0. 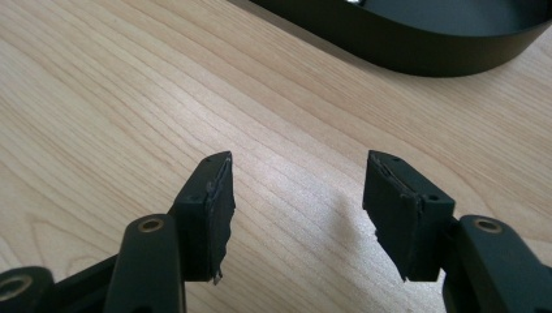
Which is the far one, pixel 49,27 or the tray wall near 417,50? Pixel 49,27
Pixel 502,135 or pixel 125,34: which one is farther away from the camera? Pixel 125,34
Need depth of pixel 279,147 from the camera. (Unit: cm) 14.1 centimetres
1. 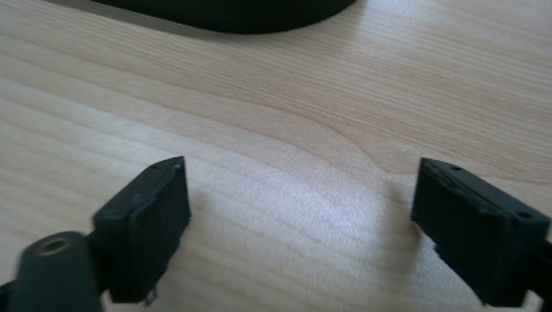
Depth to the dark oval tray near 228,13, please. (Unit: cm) 12.7 centimetres
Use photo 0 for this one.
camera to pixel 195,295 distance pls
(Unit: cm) 11.7 centimetres
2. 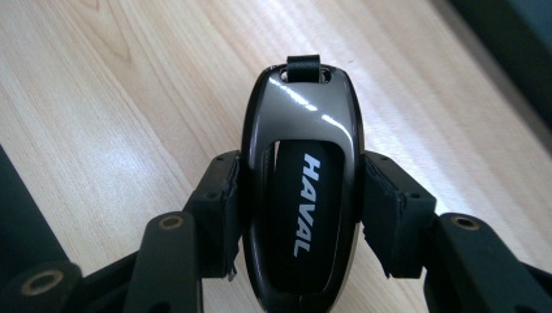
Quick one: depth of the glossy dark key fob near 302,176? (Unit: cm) 8.5 centimetres
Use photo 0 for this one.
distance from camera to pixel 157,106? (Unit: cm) 15.1 centimetres
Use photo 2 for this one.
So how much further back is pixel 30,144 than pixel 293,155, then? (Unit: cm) 9.1 centimetres
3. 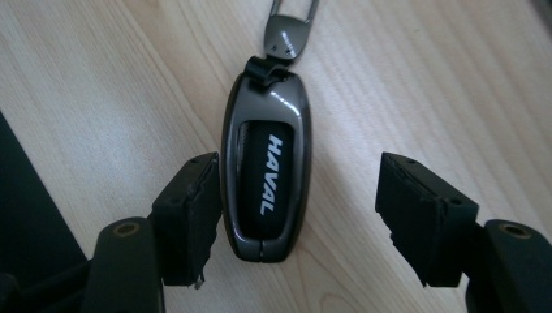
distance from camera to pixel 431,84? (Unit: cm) 14.1 centimetres
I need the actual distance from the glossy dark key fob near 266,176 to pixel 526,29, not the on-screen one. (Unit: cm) 14.7 centimetres
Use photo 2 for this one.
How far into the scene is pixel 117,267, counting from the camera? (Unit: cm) 6.3 centimetres
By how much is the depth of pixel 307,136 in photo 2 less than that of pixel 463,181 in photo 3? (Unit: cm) 5.8 centimetres
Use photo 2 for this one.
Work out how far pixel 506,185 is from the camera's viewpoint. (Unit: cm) 14.9 centimetres
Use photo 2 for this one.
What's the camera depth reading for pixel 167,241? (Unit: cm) 6.1 centimetres
